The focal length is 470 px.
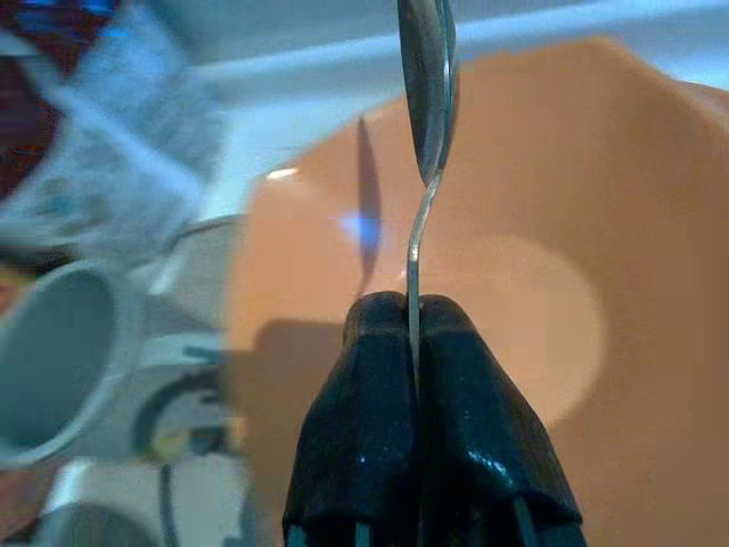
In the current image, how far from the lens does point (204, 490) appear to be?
0.222 m

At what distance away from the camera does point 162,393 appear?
7.84 inches

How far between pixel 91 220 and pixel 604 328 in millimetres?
245

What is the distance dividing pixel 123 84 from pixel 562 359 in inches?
9.96

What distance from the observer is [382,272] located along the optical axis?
0.215 m

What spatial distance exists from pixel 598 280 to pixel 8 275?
0.266 metres

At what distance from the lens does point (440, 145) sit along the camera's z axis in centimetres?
10.3

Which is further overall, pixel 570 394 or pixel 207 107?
pixel 207 107

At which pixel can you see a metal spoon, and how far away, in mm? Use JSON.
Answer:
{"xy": [428, 91], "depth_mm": 101}

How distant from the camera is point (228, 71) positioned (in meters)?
0.312

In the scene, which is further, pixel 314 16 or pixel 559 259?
pixel 314 16

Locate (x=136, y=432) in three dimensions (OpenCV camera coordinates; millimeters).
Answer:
(-99, 68, 197)

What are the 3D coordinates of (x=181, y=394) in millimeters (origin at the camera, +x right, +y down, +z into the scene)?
(-83, 54, 206)

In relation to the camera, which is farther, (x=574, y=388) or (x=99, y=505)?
(x=99, y=505)

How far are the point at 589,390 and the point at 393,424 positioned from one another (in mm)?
139

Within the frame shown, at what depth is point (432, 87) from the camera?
0.100m

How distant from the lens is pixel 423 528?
0.065 meters

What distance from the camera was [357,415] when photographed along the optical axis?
6.1 cm
